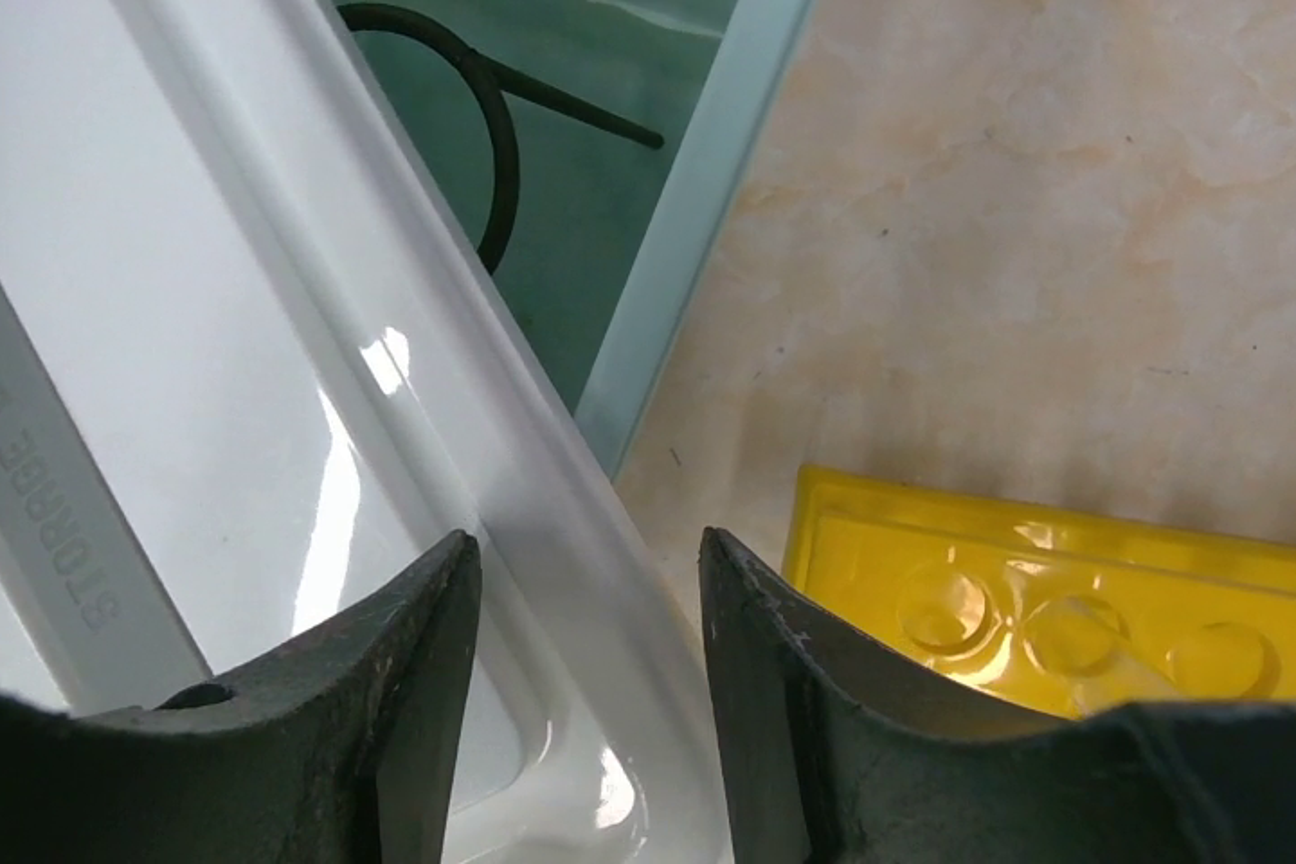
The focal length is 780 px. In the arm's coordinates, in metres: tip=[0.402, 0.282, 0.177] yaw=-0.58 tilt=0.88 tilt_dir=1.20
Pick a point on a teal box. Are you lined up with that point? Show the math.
Teal box: at (666, 216)
Spot straight below the gripper: (590, 544)
Error right in the picture ≈ 0.013 m
Error up in the picture ≈ 0.065 m
Picture right, in the arm's axes = (cos(yaw), sin(yaw)) = (cos(-0.58), sin(-0.58)) = (0.836, -0.548)
Picture up, in the arm's axes = (-sin(yaw), cos(yaw)) = (0.548, 0.836)
Move = error right × picture right + error up × picture up = 0.013 × (0.836, -0.548) + 0.065 × (0.548, 0.836) = (0.046, 0.047) m
Goal = tip + move = (0.402, 0.282) + (0.046, 0.047) = (0.448, 0.329) m
Distance to move = √(0.046² + 0.047²) = 0.066 m
Lined up (within 0.02 m)? 0.066 ≥ 0.02, so no
